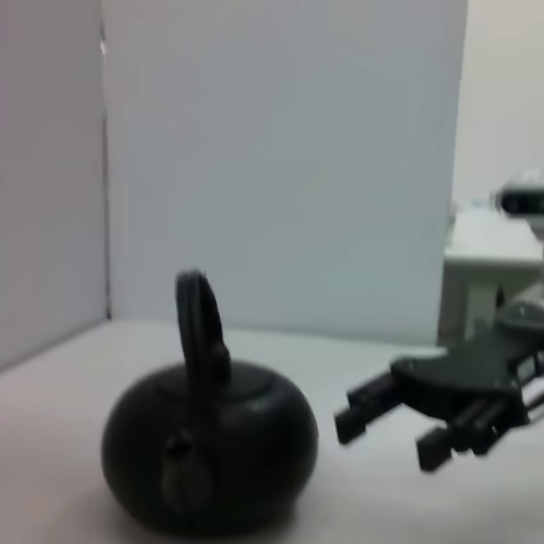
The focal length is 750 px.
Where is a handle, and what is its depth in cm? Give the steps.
Position in the image: (206, 354)
Edge pixels: (191, 272), (213, 394)
Size in pixels = √((213 − 191)² + (394 − 272)²) = 124 px
Physical size ≈ 7.4 cm
Depth = focal length × physical size ÷ size in pixels = 750 × 7.4 ÷ 124 = 44.8 cm
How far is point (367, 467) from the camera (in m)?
0.559
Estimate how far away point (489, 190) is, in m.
2.656
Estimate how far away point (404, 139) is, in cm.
80.8
